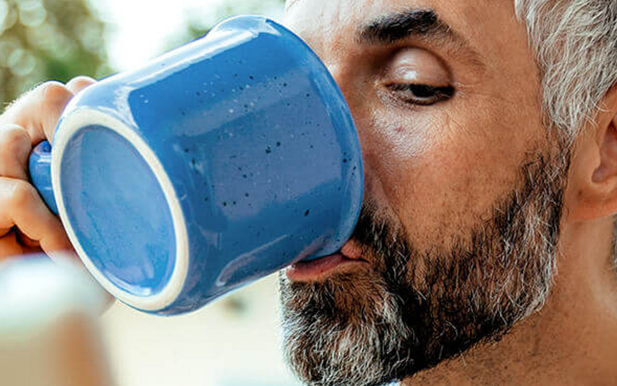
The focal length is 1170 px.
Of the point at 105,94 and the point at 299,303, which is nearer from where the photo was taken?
the point at 105,94

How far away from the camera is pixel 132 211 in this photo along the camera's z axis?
3.29ft

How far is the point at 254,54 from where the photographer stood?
106 cm

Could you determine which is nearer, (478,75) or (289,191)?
(289,191)

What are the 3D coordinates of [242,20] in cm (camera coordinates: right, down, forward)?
(-6, -16, 111)

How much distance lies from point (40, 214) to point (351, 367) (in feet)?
1.23

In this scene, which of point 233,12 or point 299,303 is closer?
point 299,303

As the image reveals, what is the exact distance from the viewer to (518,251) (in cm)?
135

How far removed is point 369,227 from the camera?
1243mm

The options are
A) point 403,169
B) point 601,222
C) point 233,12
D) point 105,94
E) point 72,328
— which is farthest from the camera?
point 233,12

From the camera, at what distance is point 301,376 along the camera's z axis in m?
1.32

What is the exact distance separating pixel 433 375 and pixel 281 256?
38cm

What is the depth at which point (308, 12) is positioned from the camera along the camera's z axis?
4.54 feet

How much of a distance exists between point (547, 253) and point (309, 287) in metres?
0.29

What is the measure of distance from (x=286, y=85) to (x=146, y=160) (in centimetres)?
17

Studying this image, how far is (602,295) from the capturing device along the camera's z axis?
1.47 m

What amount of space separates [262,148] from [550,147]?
0.51 meters

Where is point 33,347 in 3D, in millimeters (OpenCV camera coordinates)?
(-87, 49, 368)

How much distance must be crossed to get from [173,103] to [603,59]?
2.33ft

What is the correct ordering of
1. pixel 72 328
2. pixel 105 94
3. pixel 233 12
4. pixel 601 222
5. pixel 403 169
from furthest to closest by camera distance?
pixel 233 12, pixel 601 222, pixel 403 169, pixel 105 94, pixel 72 328

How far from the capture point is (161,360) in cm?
659

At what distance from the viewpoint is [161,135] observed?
94 centimetres

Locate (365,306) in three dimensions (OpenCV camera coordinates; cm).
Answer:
(6, 12, 127)
